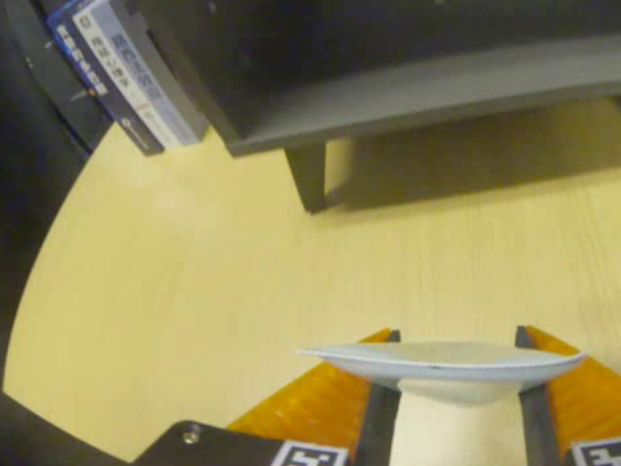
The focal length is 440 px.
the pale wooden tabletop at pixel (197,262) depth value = 0.416 m.
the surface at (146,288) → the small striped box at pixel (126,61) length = 0.282 m.
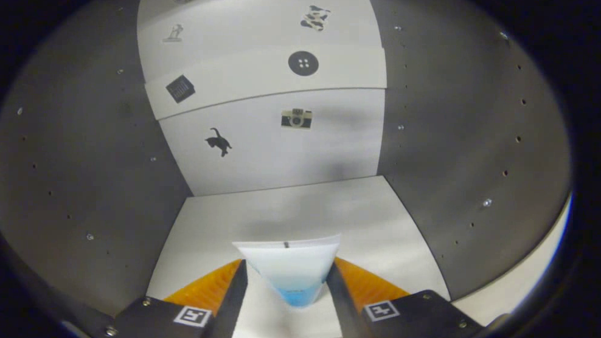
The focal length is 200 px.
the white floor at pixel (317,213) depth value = 0.260 m.
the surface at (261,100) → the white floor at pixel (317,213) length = 0.190 m.
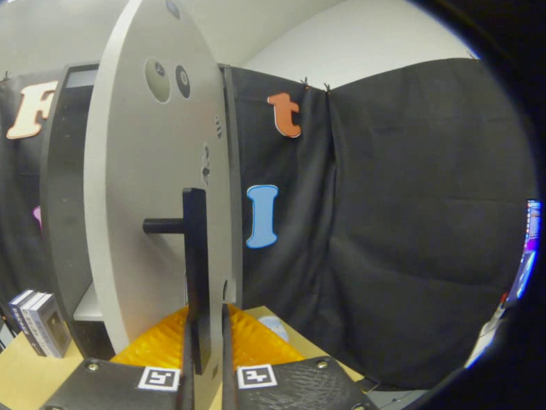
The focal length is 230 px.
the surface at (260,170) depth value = 0.952 m.
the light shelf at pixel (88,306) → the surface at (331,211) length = 1.067 m.
